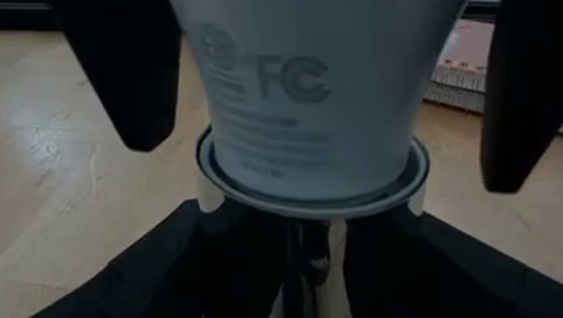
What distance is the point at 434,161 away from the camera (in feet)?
0.800

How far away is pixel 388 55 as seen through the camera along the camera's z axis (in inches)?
2.42

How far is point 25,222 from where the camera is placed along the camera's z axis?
19.0cm

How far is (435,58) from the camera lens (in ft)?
0.228

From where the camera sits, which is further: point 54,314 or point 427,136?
point 427,136

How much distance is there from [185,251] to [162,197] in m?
0.131

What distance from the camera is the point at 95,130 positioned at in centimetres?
25.5

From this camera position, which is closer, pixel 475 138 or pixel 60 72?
pixel 475 138

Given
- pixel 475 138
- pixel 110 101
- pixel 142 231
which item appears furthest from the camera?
pixel 475 138

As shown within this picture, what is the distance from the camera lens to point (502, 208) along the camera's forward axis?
0.694 feet

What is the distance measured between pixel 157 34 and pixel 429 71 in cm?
4.5

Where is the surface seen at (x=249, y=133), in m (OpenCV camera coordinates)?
(-0.005, -0.004, 0.071)

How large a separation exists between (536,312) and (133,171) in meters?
0.188

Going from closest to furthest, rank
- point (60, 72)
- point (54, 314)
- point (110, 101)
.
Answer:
point (54, 314) → point (110, 101) → point (60, 72)

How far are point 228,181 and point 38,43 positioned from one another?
368mm

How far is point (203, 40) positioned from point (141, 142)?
0.030 metres

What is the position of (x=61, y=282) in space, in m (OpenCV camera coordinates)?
(-0.074, 0.041, 0.164)

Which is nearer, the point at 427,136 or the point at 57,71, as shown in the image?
the point at 427,136

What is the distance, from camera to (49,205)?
7.83 inches

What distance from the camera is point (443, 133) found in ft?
0.883

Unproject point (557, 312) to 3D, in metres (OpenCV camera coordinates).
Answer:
(0.034, 0.019, 0.064)

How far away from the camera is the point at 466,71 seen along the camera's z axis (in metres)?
0.272

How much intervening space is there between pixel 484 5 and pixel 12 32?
40.5 centimetres
